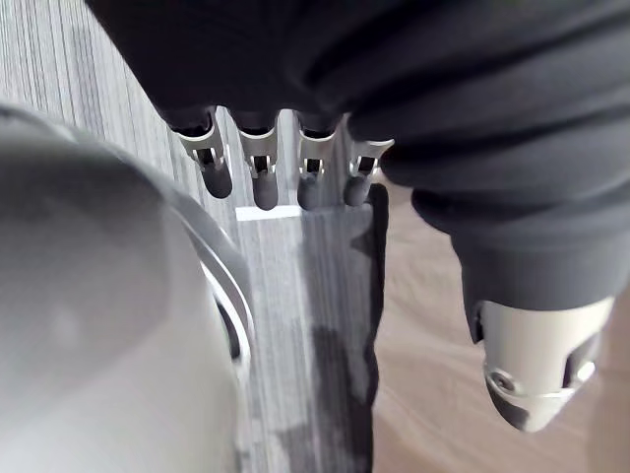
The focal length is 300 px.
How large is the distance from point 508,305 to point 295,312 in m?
0.53

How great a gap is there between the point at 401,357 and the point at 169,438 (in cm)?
52.8

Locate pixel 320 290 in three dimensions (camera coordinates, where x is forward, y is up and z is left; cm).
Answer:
(59.7, -8.9, 0.6)

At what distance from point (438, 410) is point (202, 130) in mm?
541

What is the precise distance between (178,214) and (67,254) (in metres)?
0.06

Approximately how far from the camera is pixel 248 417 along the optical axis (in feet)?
1.84

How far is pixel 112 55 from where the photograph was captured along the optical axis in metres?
0.46

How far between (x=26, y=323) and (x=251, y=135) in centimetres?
10.0

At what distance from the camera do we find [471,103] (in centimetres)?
4.7

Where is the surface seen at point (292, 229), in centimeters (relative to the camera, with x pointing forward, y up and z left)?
(57.9, 3.2, 5.9)

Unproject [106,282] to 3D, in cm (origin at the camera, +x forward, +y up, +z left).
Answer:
(10.7, -1.3, 7.8)

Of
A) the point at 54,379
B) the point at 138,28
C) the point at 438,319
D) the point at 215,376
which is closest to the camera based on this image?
the point at 138,28

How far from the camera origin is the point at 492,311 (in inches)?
2.88

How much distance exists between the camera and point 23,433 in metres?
0.08

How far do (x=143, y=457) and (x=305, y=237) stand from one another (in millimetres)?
492

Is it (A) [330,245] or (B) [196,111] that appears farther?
(A) [330,245]

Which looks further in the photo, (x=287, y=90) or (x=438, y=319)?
(x=438, y=319)

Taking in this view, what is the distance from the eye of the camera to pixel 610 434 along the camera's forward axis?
27.3cm

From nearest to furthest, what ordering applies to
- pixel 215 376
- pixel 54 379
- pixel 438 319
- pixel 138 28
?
1. pixel 138 28
2. pixel 54 379
3. pixel 215 376
4. pixel 438 319

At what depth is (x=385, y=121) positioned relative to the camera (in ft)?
0.20

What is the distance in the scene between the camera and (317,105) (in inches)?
2.97

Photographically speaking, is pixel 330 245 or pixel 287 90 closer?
pixel 287 90

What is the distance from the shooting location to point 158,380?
0.12 meters
